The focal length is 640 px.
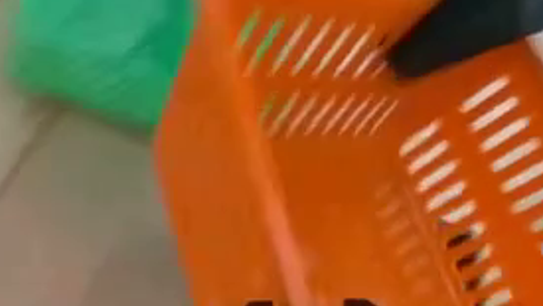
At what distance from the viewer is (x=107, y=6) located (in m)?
0.298

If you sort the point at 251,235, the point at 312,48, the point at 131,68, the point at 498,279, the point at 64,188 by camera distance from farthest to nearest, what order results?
the point at 64,188 > the point at 131,68 > the point at 498,279 > the point at 312,48 > the point at 251,235

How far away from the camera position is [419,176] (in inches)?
7.82

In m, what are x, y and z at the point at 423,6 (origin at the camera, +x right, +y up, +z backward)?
(0.038, 0.037, -0.168)

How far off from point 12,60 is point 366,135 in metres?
0.130

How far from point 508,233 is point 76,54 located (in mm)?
148

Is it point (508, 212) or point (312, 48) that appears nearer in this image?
point (312, 48)

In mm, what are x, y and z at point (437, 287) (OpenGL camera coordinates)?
(49, -40, -189)

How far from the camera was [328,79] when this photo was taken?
17.0 centimetres

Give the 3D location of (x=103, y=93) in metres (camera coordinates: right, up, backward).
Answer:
(-0.065, 0.022, -0.246)

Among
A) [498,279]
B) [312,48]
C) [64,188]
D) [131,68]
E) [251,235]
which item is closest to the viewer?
[251,235]

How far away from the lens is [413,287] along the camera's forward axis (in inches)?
7.38

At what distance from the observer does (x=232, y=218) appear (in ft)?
0.404

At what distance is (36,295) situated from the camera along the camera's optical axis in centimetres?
23.0

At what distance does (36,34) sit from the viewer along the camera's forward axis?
0.679 feet

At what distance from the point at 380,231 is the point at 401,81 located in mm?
44

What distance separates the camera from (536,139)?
179 mm

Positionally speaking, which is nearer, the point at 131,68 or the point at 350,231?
the point at 350,231

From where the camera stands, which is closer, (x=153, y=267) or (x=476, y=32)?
(x=476, y=32)

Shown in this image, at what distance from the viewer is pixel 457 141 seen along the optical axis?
19.5 cm
